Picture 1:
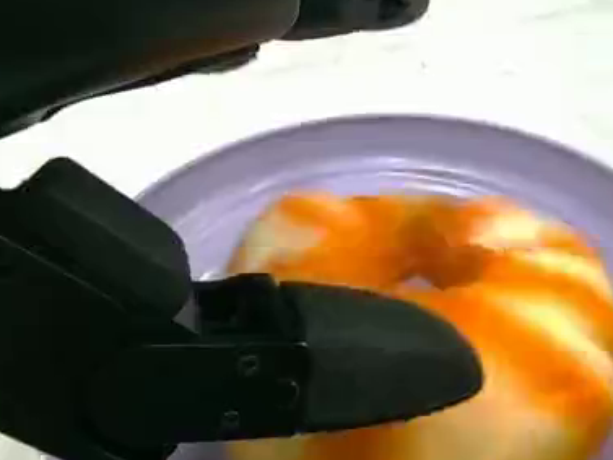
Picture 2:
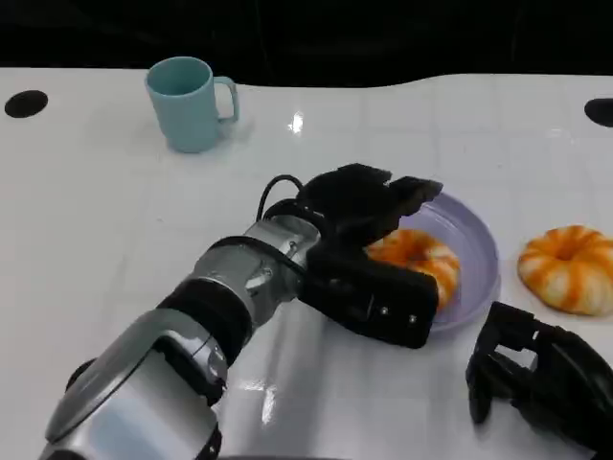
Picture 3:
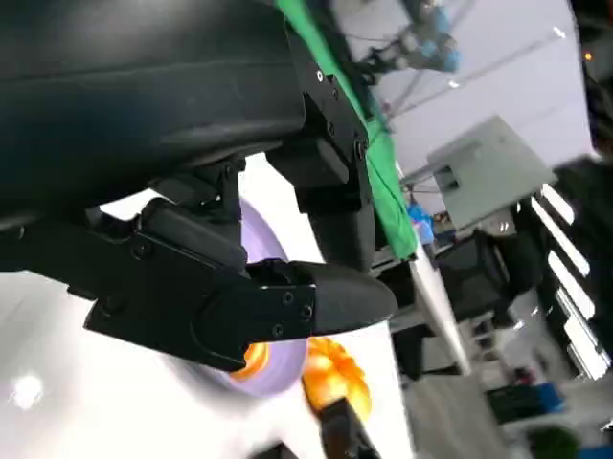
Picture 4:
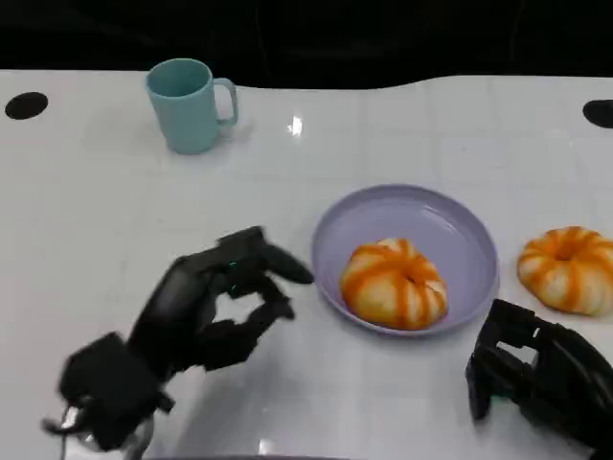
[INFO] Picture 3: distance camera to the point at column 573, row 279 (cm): 404
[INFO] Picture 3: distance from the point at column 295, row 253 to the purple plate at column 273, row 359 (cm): 20
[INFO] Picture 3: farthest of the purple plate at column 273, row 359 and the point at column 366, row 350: point at column 366, row 350
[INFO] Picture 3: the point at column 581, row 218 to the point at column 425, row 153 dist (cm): 281
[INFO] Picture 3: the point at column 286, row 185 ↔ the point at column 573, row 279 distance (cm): 450
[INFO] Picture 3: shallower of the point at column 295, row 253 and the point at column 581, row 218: point at column 295, row 253
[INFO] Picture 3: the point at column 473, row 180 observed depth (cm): 138
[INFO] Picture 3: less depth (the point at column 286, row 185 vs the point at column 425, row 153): point at column 286, row 185
